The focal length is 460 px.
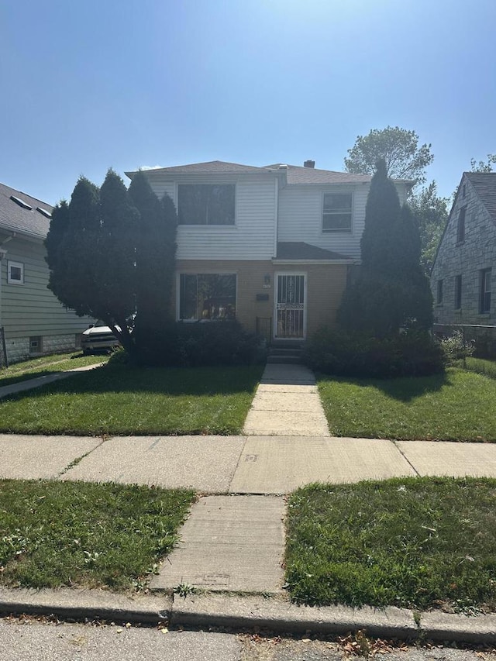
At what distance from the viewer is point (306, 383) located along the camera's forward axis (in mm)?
9812

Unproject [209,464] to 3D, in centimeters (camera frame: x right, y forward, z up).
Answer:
(-43, 507, -149)

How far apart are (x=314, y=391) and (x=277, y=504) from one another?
16.7ft

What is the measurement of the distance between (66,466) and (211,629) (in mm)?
2988

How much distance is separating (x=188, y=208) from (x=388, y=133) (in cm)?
2804

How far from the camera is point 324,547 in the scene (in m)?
3.29

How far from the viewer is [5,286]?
1397 centimetres

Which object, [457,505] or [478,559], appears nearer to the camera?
[478,559]

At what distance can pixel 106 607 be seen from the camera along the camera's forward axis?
2.77 meters

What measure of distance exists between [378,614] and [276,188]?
12.9m

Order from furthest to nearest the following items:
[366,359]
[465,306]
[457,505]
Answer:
[465,306] → [366,359] → [457,505]

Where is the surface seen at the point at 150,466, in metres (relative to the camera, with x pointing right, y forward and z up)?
(-1.08, 5.06, -1.50)

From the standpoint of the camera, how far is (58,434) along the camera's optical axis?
6324 mm

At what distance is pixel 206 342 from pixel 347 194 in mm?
7325

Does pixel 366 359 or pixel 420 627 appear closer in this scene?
pixel 420 627

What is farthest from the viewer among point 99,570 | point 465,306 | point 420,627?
point 465,306

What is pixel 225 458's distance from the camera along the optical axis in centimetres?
527

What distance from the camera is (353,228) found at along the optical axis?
595 inches

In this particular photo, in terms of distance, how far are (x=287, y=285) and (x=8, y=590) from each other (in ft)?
39.9

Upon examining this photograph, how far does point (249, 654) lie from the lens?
2.49 m

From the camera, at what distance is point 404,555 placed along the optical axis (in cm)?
319

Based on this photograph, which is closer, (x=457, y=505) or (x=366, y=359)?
(x=457, y=505)

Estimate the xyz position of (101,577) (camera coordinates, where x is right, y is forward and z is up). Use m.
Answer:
(-0.97, 3.00, -1.62)
